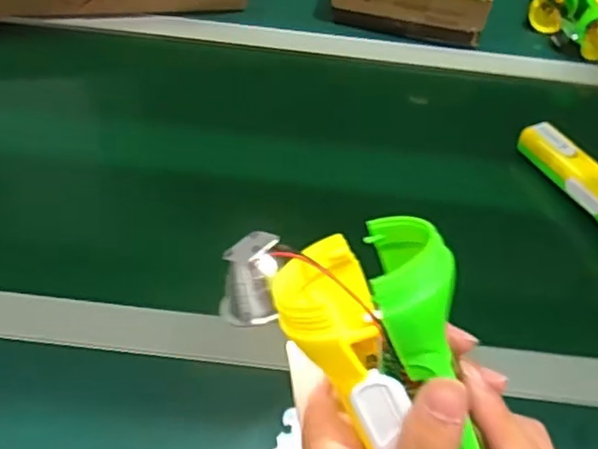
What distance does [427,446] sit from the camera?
21.7cm

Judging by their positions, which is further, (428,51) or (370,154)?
(370,154)

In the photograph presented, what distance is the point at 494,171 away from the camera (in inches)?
41.50

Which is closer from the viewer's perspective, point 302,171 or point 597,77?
point 597,77

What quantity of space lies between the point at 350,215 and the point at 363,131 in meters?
0.199

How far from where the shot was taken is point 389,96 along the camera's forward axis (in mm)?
1050

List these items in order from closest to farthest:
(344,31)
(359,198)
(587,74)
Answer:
(587,74) < (344,31) < (359,198)

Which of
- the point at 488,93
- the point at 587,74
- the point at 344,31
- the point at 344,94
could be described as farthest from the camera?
the point at 344,94

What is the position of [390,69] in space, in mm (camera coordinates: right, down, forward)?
(151, -256, 1022)

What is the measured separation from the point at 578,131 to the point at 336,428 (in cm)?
82.9

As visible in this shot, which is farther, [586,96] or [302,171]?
[302,171]

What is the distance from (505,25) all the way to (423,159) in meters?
0.279

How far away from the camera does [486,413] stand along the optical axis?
0.247m

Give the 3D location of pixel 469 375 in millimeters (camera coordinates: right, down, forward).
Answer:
(67, 59, 251)

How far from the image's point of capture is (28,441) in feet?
1.608

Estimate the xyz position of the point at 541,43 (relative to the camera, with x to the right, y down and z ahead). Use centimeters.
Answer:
(33.4, -24.8, 83.8)

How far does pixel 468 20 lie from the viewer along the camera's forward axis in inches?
31.14

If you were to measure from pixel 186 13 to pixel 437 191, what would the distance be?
1.745ft

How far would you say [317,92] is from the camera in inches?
43.56

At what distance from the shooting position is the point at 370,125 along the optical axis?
1.087 metres

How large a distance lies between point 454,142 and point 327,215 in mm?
333

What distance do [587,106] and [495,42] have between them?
175 mm

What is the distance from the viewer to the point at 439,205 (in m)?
1.129
